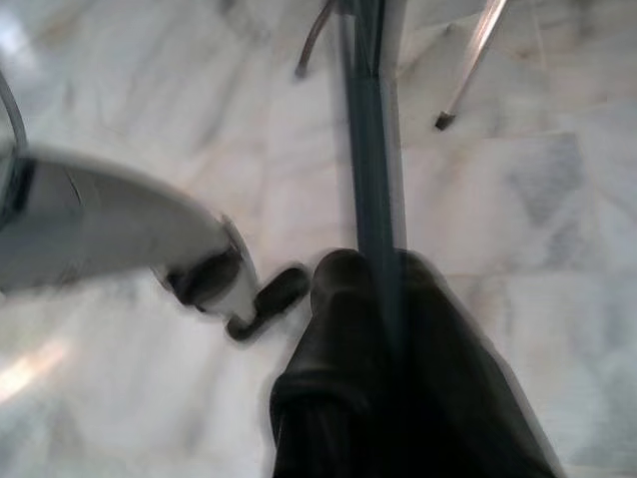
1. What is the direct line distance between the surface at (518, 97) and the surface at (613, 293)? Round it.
Around 44 centimetres, point to point.
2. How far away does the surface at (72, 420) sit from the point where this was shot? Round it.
It's 86 centimetres away.
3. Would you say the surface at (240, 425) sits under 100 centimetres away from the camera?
Yes
